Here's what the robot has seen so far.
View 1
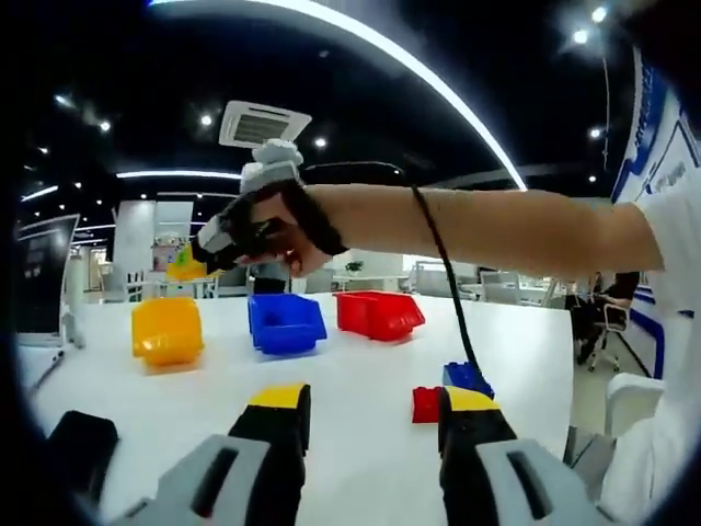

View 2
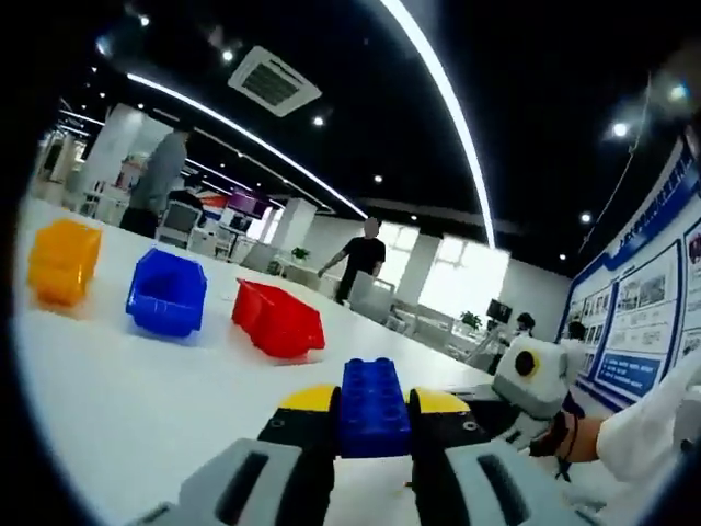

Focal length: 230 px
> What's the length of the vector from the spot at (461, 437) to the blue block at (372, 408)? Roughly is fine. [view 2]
0.04 meters
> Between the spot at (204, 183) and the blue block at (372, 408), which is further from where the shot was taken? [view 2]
The spot at (204, 183)
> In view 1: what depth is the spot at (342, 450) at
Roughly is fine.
0.14 meters
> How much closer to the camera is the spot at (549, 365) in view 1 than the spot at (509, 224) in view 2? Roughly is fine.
3.22 meters
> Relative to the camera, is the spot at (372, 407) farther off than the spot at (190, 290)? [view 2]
No
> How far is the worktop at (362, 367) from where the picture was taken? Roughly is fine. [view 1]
0.30 meters
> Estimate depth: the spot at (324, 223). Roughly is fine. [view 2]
5.95 meters
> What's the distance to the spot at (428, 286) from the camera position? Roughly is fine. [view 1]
2.35 meters
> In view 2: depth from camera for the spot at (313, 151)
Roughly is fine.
3.61 meters
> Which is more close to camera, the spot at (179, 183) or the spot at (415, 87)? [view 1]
The spot at (415, 87)
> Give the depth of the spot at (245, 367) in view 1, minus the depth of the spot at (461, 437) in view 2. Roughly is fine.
0.21 meters
